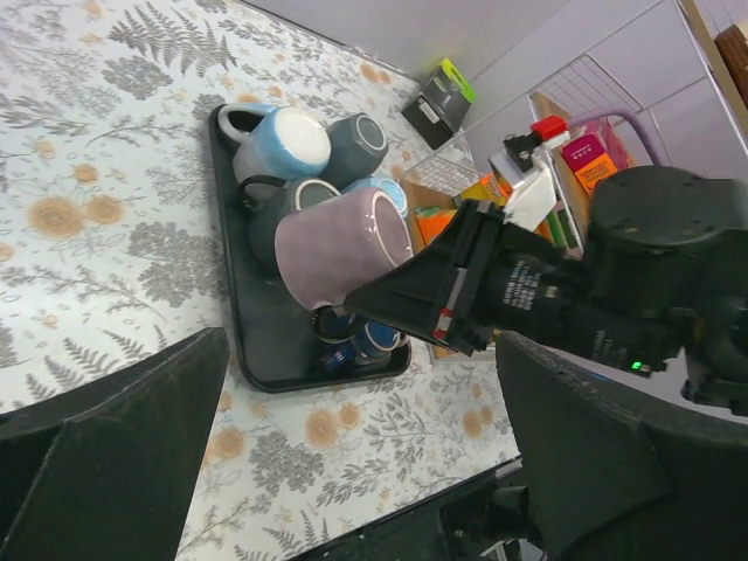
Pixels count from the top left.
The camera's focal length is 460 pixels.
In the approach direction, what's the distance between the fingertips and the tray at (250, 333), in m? 0.186
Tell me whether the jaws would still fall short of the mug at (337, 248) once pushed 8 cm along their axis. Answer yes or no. yes
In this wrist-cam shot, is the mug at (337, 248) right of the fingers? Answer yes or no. no
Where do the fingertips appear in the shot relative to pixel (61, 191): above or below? below
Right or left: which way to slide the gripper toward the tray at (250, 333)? left
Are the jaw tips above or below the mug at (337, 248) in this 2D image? below
